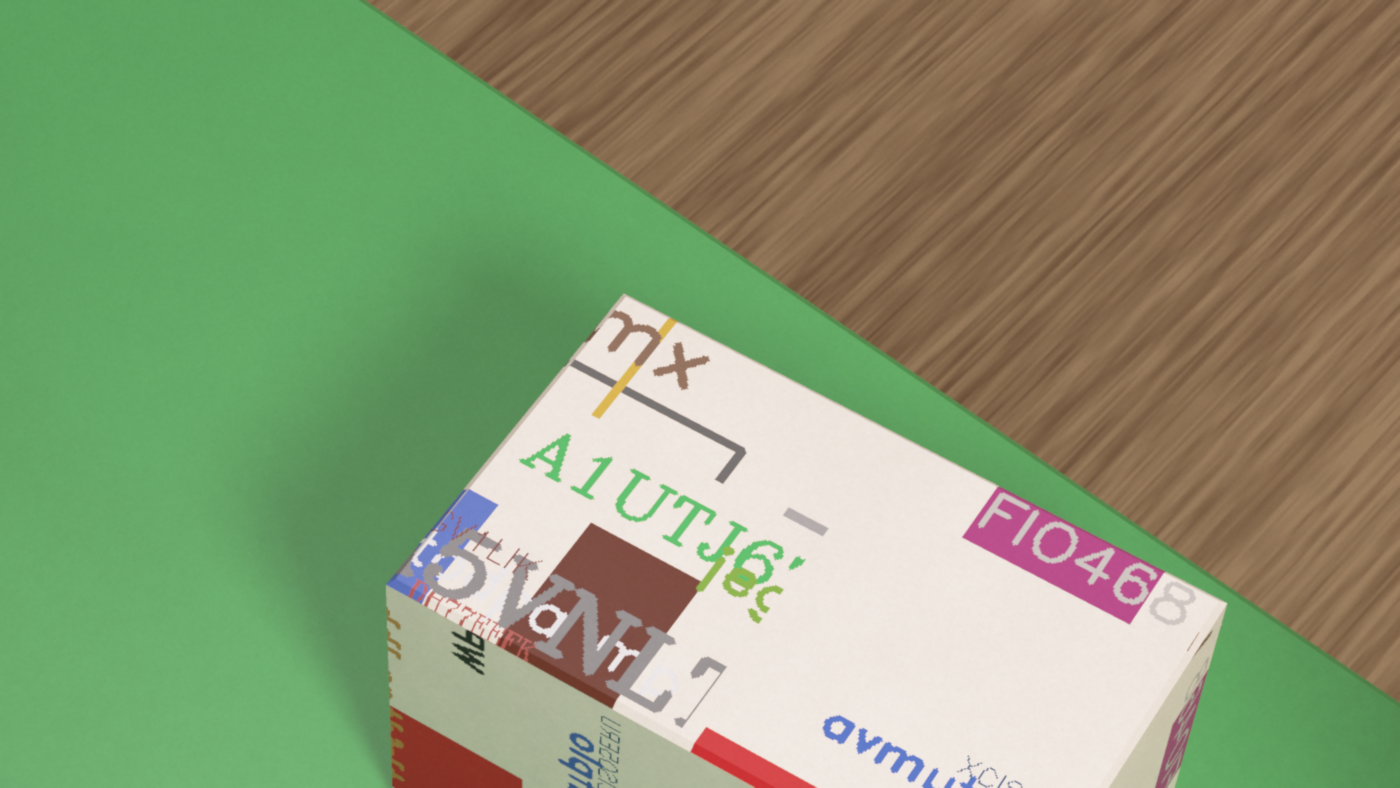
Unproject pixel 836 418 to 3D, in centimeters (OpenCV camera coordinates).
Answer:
(1.6, 0.3, 43.6)

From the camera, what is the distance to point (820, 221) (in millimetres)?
1364

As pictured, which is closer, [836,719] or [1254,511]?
[836,719]

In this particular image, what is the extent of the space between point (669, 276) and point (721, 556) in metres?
0.090

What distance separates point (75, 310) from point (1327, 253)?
36.28 inches

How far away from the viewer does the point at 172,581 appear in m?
0.474

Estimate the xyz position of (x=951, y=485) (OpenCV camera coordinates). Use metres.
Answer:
(0.029, 0.010, 0.431)

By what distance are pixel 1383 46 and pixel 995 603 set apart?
1.043 meters

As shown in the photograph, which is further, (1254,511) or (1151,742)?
(1254,511)

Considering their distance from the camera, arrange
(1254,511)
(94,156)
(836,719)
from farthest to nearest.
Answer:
(1254,511) → (94,156) → (836,719)

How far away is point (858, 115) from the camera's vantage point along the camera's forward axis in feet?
4.579

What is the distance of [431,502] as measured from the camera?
483 mm

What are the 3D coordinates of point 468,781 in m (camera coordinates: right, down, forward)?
(-0.027, 0.045, 0.443)

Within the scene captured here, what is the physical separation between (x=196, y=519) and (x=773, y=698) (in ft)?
0.327

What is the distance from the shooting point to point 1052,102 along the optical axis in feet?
4.606

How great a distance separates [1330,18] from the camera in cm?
143.6

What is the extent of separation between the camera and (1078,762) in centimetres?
41.0

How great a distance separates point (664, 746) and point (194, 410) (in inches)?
4.18

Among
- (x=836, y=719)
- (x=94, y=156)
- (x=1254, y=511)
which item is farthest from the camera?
(x=1254, y=511)

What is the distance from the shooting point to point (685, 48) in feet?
4.630

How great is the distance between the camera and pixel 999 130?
4.575 ft

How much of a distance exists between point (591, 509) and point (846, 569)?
0.030 meters

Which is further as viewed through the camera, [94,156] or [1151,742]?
[94,156]
